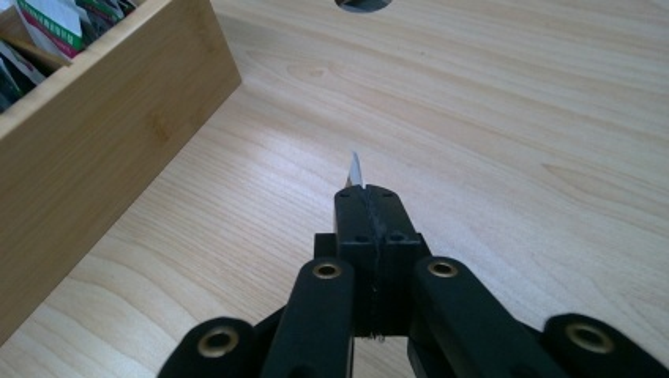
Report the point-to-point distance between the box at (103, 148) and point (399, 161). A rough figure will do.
~159 millimeters
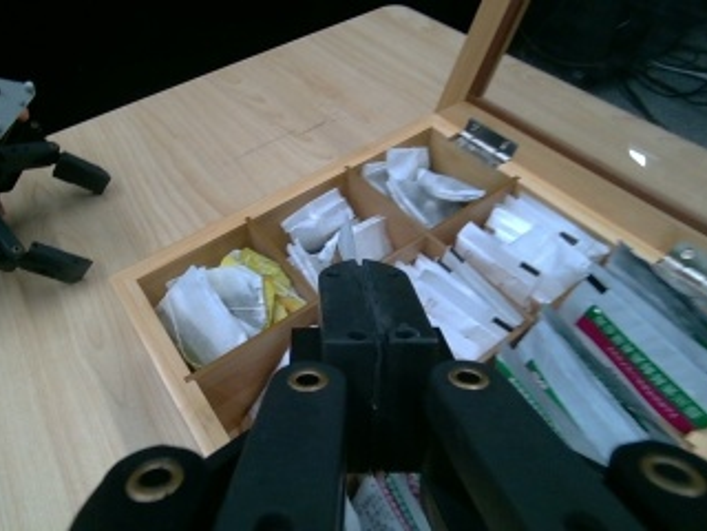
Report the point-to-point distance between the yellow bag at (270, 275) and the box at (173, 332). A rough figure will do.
~57 millimeters
